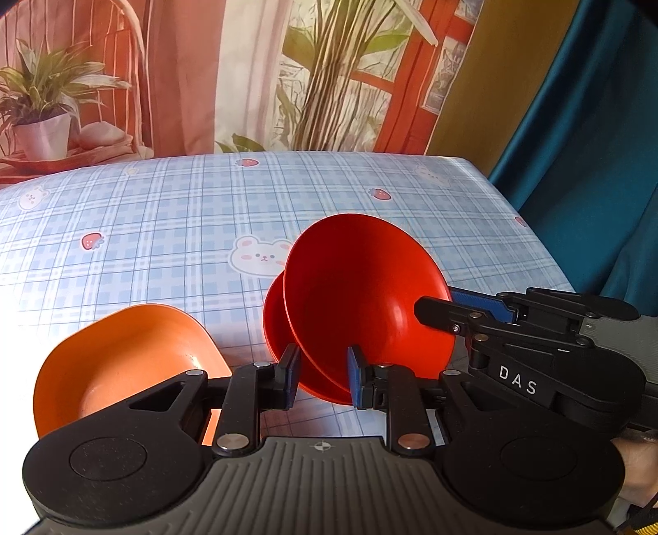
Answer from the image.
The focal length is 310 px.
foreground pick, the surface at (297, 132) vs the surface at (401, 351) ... the surface at (401, 351)
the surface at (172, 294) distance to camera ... 24.6 cm
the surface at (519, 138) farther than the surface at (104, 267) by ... 30.4 cm
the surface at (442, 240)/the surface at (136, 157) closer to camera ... the surface at (442, 240)
